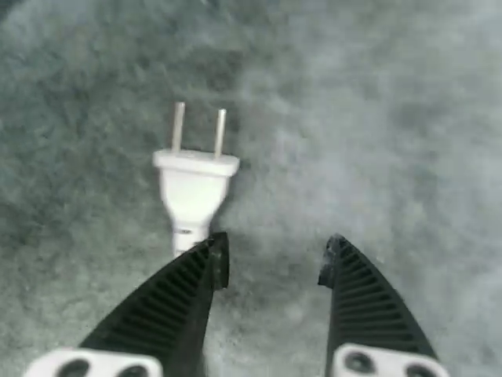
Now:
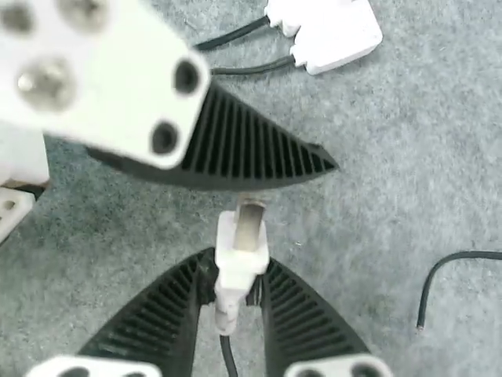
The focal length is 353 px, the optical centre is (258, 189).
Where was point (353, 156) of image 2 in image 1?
[472, 110]
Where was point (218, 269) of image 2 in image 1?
moved
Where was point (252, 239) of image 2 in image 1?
moved
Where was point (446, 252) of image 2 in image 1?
out of view
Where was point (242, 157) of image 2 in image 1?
moved
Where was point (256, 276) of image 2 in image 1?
moved
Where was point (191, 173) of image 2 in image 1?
on the gripper
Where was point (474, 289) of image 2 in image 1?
out of view
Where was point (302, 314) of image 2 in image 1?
on the gripper
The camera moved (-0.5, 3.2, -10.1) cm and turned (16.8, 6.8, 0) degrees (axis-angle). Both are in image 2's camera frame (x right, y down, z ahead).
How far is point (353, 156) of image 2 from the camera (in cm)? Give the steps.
Same point in image 1: (472, 110)
Lens distortion: small
With the camera's turn undone = (472, 110) rotated by (-16.8, -6.8, 0) degrees = (415, 216)
Disparity in x = 415 - 353 = 62 px
Pixels from centre = 415 - 258 = 157 px
Depth = (focal length * move right - pixels from centre * move ahead) / disparity = (353 * (-0.5) - 157 * (-10.1)) / 62 = (-176.5 - (-1585.7)) / 62 = 1409.2 / 62 = 22.7 cm
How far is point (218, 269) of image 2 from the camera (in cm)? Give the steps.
Same point in image 1: it moved, so can't triangulate
Estimated depth ≈ 11.6 cm
